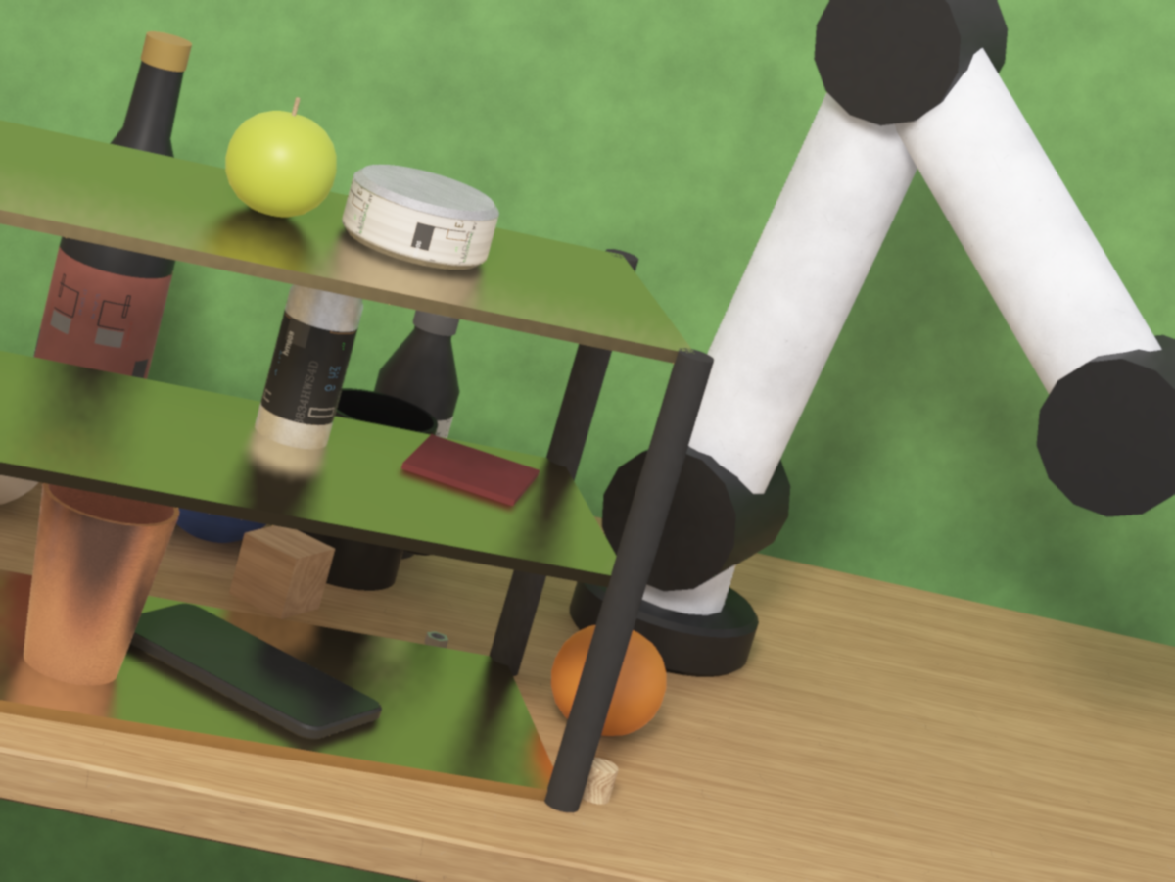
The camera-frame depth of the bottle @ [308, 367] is 1.82 m.
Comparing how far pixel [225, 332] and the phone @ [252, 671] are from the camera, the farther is pixel [225, 332].
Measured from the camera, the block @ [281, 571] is 1.96 m away.
